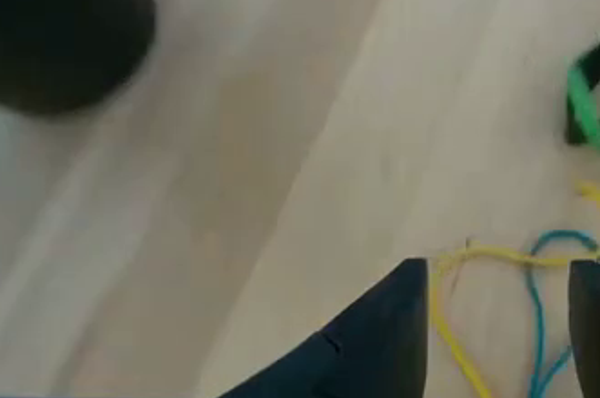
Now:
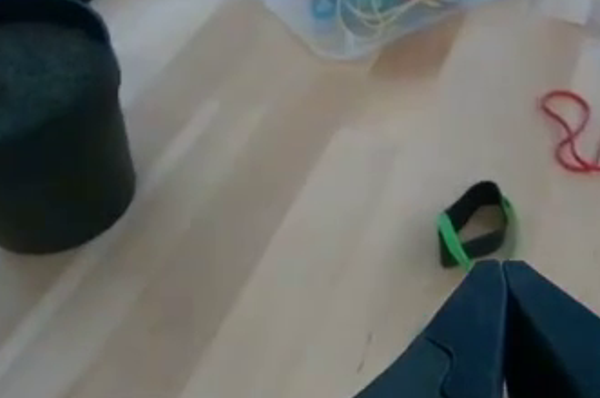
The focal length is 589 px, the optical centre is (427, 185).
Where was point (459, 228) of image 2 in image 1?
[596, 84]
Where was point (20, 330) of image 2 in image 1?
[46, 217]
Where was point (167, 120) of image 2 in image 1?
out of view
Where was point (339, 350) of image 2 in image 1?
[428, 257]
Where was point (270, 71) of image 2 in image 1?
out of view
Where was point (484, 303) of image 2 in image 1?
on the gripper
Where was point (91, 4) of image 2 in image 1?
out of view
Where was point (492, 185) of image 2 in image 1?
out of view
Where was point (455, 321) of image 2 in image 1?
on the gripper
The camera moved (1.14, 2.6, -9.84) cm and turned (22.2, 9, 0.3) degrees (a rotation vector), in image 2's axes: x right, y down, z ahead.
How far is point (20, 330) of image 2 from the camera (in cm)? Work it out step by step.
In image 1: (46, 217)
Lens distortion: small
Corrected for the turn = (46, 217) rotated by (-22.2, -9, -0.3) degrees = (-158, 490)
Disparity in x = -158 - 20 = -178 px
Pixels from centre = -158 - 427 = -585 px
Depth = (focal length * move right - pixels from centre * move ahead) / disparity = (589 * 1.14 - (-585) * (-9.84)) / (-178) = (671.46 - 5756.4) / (-178) = -5084.94 / (-178) = 28.6 cm
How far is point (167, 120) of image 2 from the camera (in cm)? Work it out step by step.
In image 1: out of view, so can't triangulate
Estimated depth ~ 38.4 cm
